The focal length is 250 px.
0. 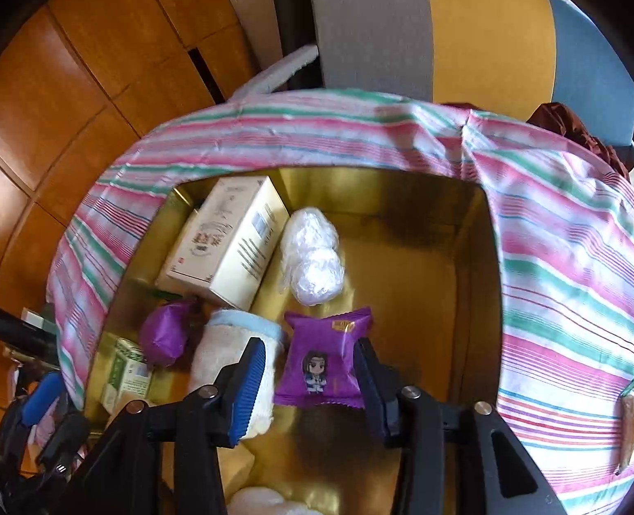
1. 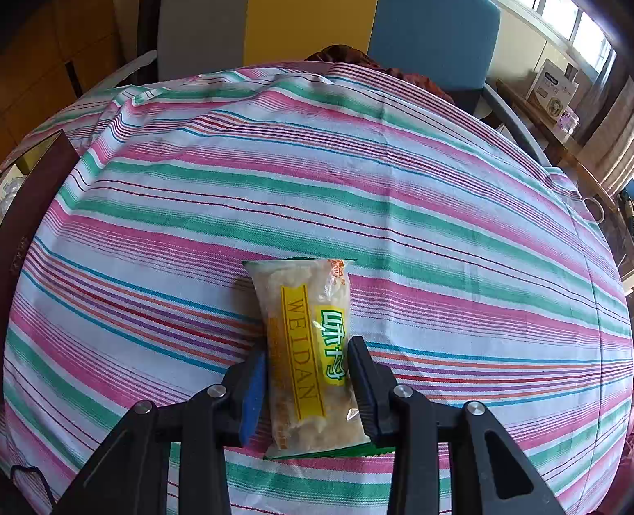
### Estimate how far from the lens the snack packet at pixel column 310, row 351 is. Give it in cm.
10.0 cm

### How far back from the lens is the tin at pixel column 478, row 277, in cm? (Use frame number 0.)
14.0 cm

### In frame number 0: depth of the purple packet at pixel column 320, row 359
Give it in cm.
12.9 cm

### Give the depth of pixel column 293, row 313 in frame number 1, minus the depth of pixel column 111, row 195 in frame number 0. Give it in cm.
-30.0 cm

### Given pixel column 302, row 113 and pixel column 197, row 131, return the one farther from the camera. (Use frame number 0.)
pixel column 197, row 131

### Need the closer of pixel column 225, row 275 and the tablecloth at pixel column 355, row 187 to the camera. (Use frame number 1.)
pixel column 225, row 275

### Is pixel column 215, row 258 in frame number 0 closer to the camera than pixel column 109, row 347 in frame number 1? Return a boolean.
false

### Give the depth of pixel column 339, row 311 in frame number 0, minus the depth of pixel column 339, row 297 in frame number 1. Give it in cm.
5.6 cm

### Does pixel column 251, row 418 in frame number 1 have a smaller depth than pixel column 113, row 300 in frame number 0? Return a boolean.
true

